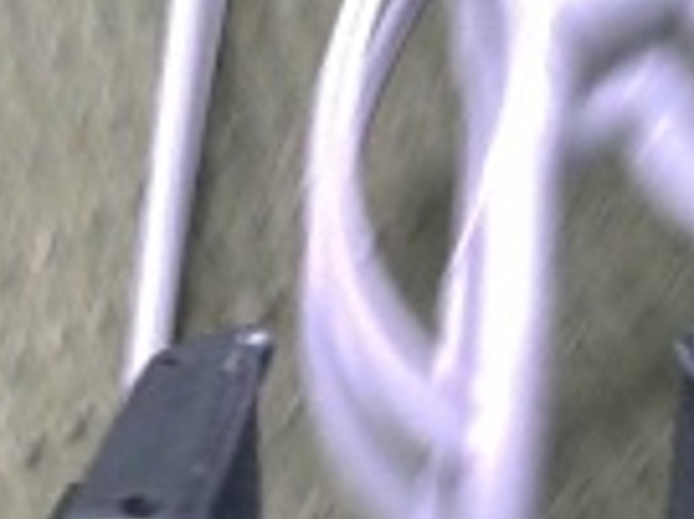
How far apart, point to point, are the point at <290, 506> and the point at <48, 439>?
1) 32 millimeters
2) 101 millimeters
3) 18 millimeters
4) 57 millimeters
4)
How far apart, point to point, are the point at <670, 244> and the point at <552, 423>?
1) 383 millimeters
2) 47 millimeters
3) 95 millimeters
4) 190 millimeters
2)
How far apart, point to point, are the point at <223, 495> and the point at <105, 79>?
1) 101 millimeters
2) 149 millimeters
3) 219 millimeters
3)
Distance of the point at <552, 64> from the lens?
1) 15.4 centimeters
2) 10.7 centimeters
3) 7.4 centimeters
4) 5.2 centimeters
1)
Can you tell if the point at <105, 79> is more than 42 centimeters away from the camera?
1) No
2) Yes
1)
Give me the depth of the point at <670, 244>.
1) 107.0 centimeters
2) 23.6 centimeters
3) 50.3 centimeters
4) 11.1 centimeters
2)
